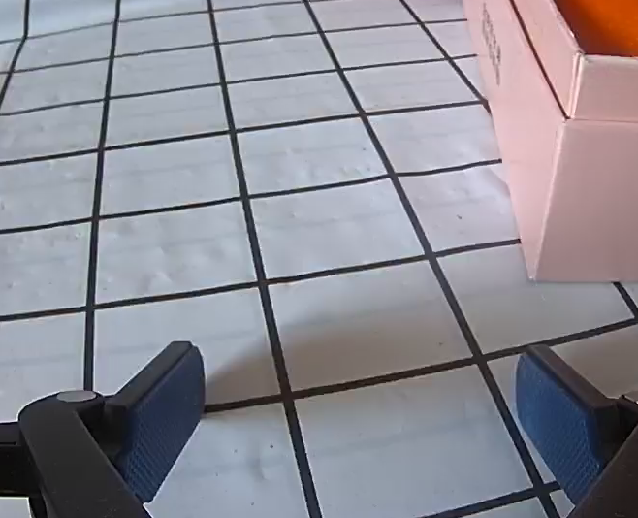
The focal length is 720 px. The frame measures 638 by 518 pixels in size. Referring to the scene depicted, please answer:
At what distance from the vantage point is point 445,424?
0.519 ft

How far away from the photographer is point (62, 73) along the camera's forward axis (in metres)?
0.291

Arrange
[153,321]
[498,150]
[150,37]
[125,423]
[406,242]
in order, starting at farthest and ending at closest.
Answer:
[150,37]
[498,150]
[406,242]
[153,321]
[125,423]

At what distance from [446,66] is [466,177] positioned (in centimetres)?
7.8

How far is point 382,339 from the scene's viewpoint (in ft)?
0.582

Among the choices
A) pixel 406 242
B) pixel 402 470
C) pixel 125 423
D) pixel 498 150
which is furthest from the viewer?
pixel 498 150

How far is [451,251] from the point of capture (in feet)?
0.658

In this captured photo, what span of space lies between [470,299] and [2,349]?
0.123 metres

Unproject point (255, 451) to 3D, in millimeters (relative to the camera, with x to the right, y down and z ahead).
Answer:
(-14, 42, 155)

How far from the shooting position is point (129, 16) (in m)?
0.334

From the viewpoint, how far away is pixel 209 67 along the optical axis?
28.9 cm

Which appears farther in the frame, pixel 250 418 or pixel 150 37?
pixel 150 37

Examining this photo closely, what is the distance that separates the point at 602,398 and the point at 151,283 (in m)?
0.125

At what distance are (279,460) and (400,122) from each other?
0.140 m

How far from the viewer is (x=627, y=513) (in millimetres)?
71

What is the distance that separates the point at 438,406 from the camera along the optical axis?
0.162m

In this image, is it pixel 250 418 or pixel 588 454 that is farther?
pixel 250 418

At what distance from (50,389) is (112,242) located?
5.5cm

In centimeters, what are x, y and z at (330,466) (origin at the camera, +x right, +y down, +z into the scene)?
(0.2, 4.4, 15.1)

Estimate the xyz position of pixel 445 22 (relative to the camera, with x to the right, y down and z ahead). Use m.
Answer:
(0.058, -0.108, 0.319)

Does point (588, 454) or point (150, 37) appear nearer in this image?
point (588, 454)

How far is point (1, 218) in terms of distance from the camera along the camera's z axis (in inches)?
8.52
